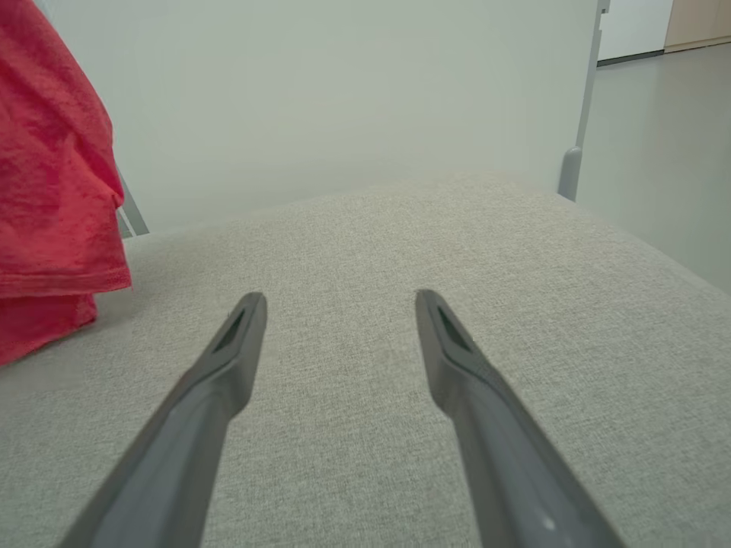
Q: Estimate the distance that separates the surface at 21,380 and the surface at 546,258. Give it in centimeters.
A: Around 41.8 cm.
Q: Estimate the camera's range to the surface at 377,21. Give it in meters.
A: Around 0.663 m.
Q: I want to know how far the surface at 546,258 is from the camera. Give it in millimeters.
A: Around 321 mm.
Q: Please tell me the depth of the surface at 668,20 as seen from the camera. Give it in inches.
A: Around 119.2 in.
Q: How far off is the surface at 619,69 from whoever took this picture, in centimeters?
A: Around 317.2 cm.
